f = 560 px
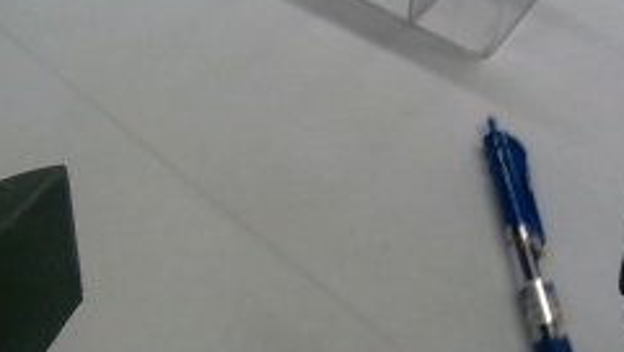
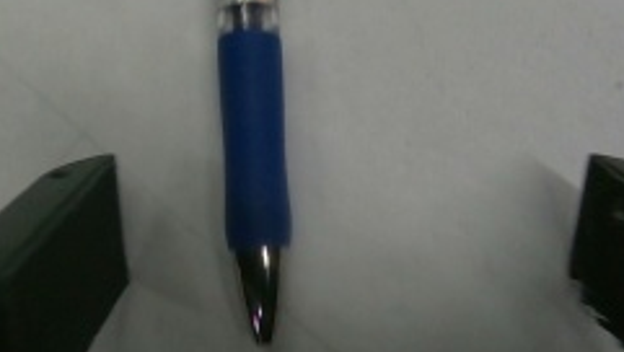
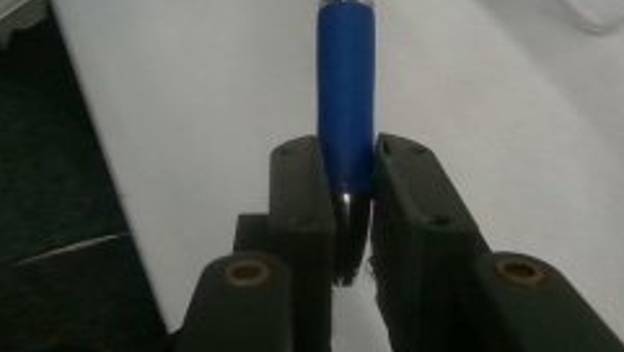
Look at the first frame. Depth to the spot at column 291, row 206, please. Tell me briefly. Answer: Approximately 23.9 centimetres.
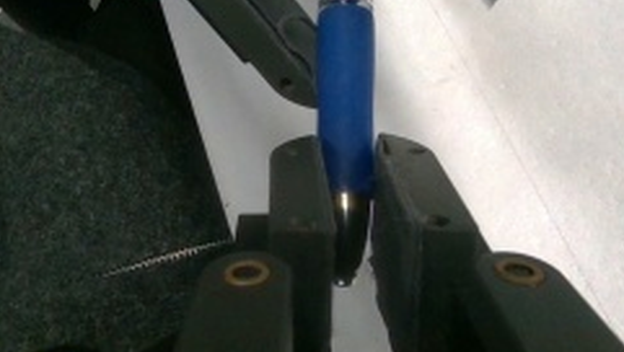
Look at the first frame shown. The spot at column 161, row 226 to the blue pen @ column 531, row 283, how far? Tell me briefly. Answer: Best guess: 14.8 centimetres.
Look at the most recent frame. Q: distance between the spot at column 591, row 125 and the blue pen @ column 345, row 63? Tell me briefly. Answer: ~13.1 centimetres
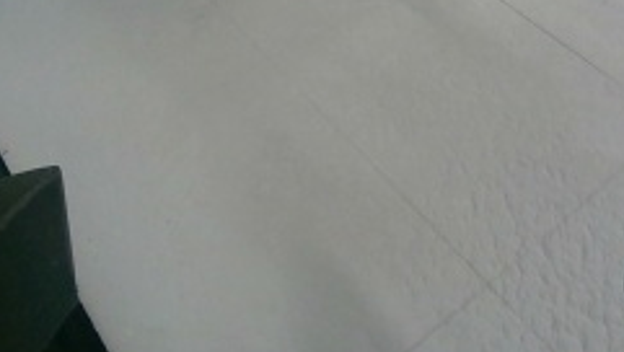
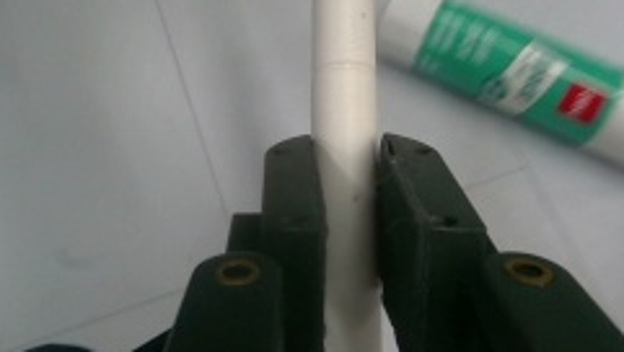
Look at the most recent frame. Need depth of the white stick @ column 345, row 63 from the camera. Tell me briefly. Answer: Maybe 10.5 centimetres.
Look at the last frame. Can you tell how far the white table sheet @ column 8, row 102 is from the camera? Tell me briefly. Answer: 18.4 centimetres from the camera.
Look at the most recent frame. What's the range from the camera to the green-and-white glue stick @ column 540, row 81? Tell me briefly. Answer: I'd say 16.1 centimetres.
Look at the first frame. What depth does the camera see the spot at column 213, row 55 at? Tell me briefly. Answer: Maybe 28.6 centimetres.
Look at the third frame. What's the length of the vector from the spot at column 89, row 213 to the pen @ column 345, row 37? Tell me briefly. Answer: About 18.4 centimetres, straight-line.
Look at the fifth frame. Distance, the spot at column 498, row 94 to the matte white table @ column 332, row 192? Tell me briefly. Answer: roughly 7.5 centimetres
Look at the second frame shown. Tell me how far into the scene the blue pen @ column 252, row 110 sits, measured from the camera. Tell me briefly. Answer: The camera is 9.9 centimetres from the blue pen @ column 252, row 110.
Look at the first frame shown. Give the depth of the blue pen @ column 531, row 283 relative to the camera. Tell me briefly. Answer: Maybe 20.9 centimetres.
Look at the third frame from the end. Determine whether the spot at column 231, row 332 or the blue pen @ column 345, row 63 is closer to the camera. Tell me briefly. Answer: Going with the spot at column 231, row 332.
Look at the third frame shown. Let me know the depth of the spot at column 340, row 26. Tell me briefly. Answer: 9.3 centimetres.
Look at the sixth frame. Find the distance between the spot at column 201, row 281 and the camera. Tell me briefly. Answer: It's roughly 7.0 centimetres from the lens.
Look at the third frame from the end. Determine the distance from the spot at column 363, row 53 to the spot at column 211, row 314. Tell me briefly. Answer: About 5.1 centimetres, straight-line.
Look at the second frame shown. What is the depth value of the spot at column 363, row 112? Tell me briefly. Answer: It's 10.8 centimetres away.
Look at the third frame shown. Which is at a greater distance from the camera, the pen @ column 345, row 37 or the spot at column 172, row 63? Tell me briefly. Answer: the spot at column 172, row 63
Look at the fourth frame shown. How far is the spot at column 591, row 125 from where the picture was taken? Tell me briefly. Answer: Roughly 18.9 centimetres.
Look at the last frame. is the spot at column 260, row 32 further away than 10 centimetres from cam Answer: yes
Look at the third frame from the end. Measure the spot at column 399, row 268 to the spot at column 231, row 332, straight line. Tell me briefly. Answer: My estimate is 2.9 centimetres.
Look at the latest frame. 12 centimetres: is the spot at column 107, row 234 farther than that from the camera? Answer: yes
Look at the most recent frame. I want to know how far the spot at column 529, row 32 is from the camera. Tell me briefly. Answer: The depth is 16.6 centimetres.
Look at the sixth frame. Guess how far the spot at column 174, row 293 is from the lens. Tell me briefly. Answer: 16.3 centimetres or so.
